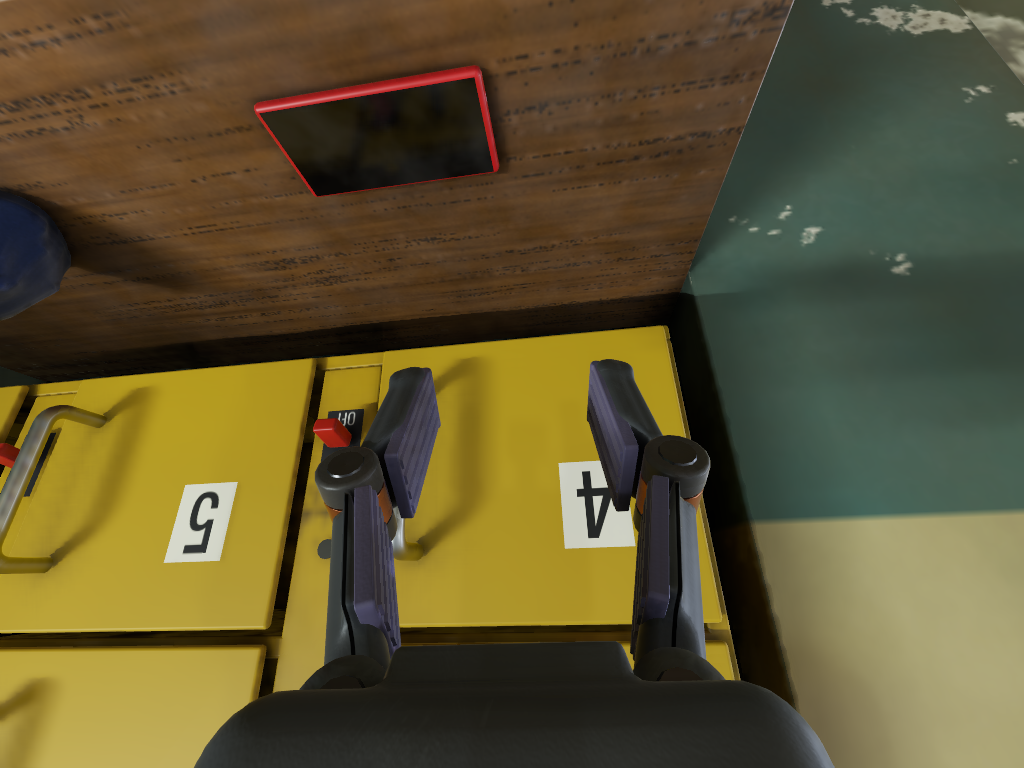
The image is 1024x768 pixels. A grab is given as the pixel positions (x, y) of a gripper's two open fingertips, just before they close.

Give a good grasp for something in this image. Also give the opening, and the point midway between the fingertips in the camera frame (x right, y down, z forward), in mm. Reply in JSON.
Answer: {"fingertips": [[354, 61], [410, 189]], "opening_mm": 90, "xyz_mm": [-84, -167, 280]}

